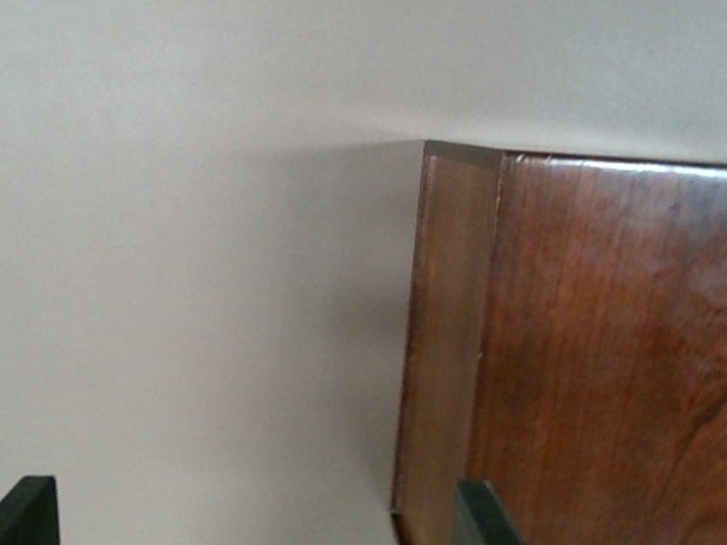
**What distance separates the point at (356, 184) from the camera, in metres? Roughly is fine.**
0.57 meters

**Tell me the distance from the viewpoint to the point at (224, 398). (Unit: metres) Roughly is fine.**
0.60 meters

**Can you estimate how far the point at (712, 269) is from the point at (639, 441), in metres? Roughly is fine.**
0.11 meters

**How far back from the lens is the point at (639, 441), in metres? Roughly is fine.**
0.41 meters

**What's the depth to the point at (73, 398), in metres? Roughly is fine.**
0.59 meters

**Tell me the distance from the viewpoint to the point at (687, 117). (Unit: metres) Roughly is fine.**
0.59 meters

